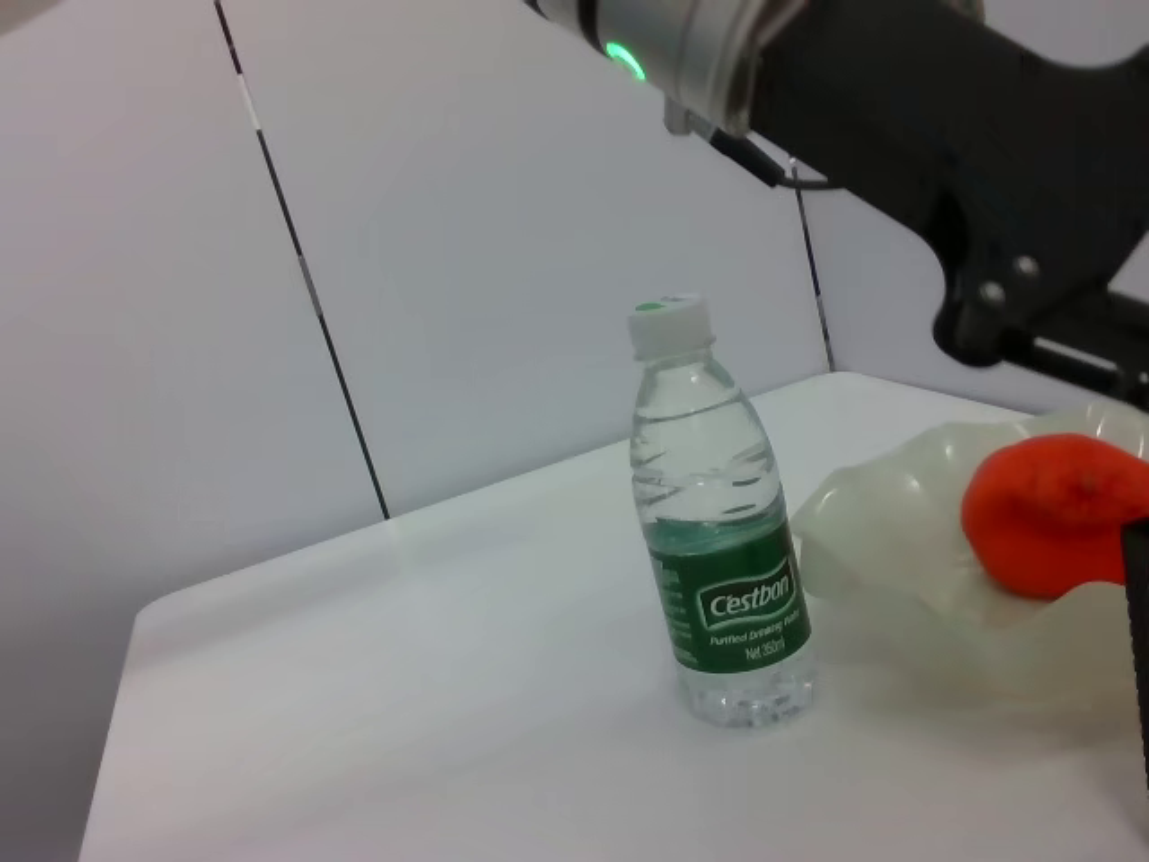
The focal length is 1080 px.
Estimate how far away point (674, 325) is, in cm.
41.2
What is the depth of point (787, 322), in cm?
94.5
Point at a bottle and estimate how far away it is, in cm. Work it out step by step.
Location: (719, 519)
Edges: (667, 301), (757, 726)
Span in pixels = sqrt((757 - 667)^2 + (726 - 301)^2) = 434 px
Real span ≈ 18.0 cm
Depth = focal length * real span / span in pixels = 1080 * 18.0 / 434 = 44.8 cm
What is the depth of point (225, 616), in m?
0.747
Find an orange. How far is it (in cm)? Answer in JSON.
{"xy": [1060, 516], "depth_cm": 46.5}
